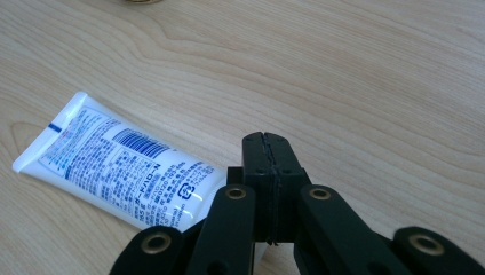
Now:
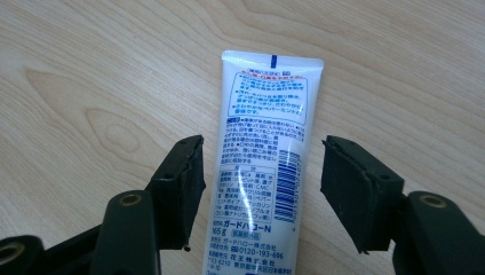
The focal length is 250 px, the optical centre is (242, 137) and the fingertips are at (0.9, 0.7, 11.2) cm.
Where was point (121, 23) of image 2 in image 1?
[60, 53]
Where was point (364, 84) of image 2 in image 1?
[260, 89]
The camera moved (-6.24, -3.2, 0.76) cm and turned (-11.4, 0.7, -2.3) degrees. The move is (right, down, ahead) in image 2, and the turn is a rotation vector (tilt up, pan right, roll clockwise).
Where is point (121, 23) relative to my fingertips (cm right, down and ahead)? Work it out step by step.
Match in image 1: (60, 53)
Lens distortion: small
Without the rotation = (60, 53) rotated by (11.4, -0.7, 2.3) degrees = (42, -17)
Shift in x = 42 - 121 = -79 px
Pixels from centre = 42 - 242 = -200 px
Depth = (focal length * move right - pixels from centre * move ahead) / shift = (250 * (-6.24) - (-200) * 0.76) / (-79) = (-1560 - (-152)) / (-79) = -1408 / (-79) = 17.8 cm
Right of the camera = (x - centre x) * depth / focal length = (121 - 242) * 17.8 / 250 = -8.6 cm
Down from the camera = (y - centre y) * depth / focal length = (23 - 137) * 17.8 / 250 = -8.1 cm
Offset = (right, down, depth) - fingertips = (-8.6, -8.1, 17.8) - (0.9, 0.7, 11.2) = (-9.5, -8.8, 6.6) cm
If I closed now, would that point be between the fingertips? no
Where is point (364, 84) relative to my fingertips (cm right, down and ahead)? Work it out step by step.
Match in image 1: (260, 89)
Lens distortion: small
Without the rotation = (260, 89) rotated by (11.4, -0.7, 2.3) degrees = (261, 35)
Shift in x = 261 - 364 = -103 px
Pixels from centre = 261 - 242 = 19 px
Depth = (focal length * move right - pixels from centre * move ahead) / shift = (250 * (-6.24) - 19 * 0.76) / (-103) = (-1560 - 14.44) / (-103) = -1574.44 / (-103) = 15.3 cm
Right of the camera = (x - centre x) * depth / focal length = (364 - 242) * 15.3 / 250 = 7.5 cm
Down from the camera = (y - centre y) * depth / focal length = (84 - 137) * 15.3 / 250 = -3.2 cm
Offset = (right, down, depth) - fingertips = (7.5, -3.2, 15.3) - (0.9, 0.7, 11.2) = (6.6, -3.9, 4.1) cm
If I closed now, would that point be between the fingertips? no
